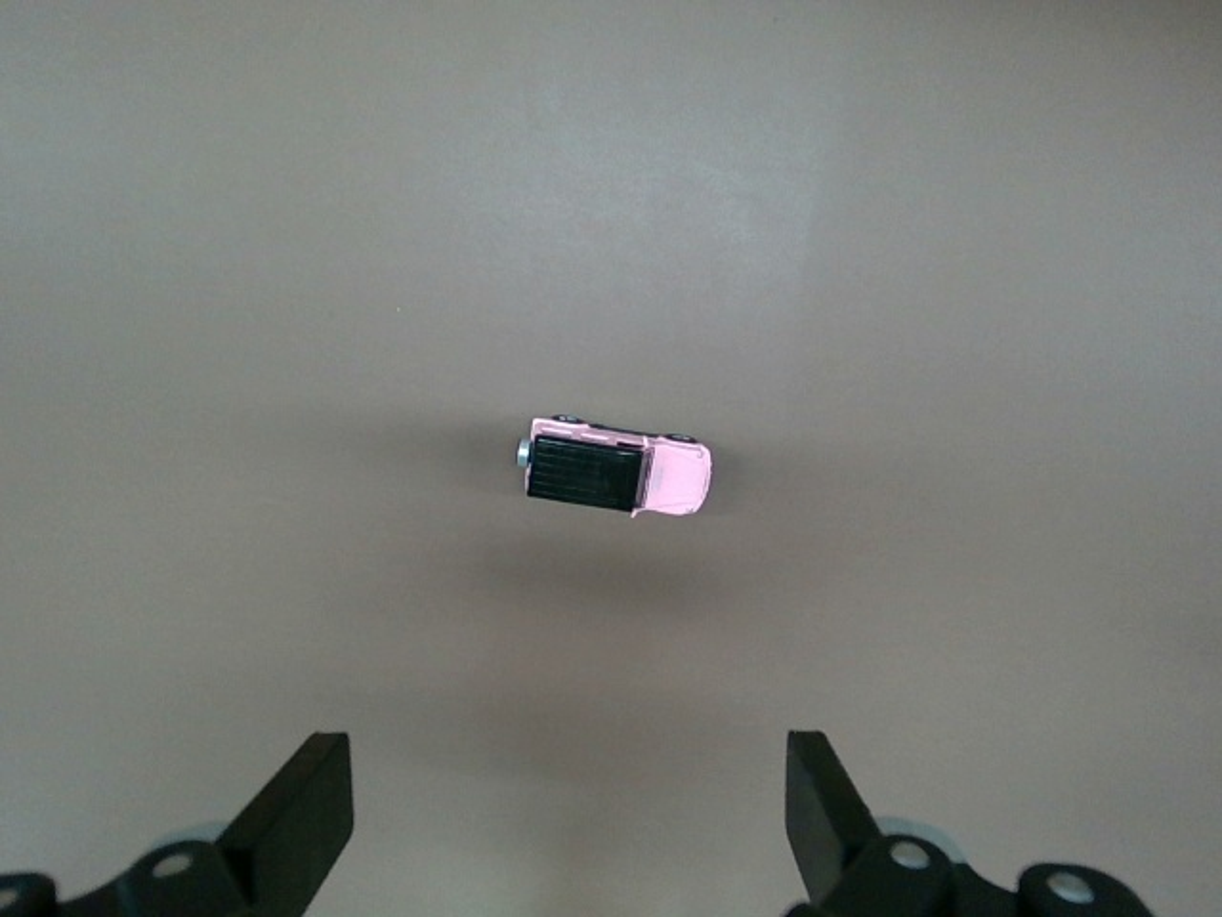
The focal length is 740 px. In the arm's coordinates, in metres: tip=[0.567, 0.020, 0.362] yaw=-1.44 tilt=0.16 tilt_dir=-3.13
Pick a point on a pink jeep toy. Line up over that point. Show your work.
Pink jeep toy: at (583, 463)
Going straight down, the gripper lands at: (609, 439)
Error right in the image ~ -0.017 m
Error up in the image ~ -0.013 m
Image right, in the arm's axes = (cos(yaw), sin(yaw)) = (cos(-1.44), sin(-1.44)) = (0.130, -0.991)
Image up, in the arm's axes = (-sin(yaw), cos(yaw)) = (0.991, 0.130)
Move = error right * image right + error up * image up = -0.017 * (0.130, -0.991) + (-0.013) * (0.991, 0.130) = (-0.015, 0.015) m
Goal = tip + move = (0.567, 0.020) + (-0.015, 0.015) = (0.552, 0.035) m
Distance to move = sqrt((-0.015)**2 + 0.015**2) = 0.021 m
Lined up before moving (within 0.02 m)? 0.021 >= 0.02, so no
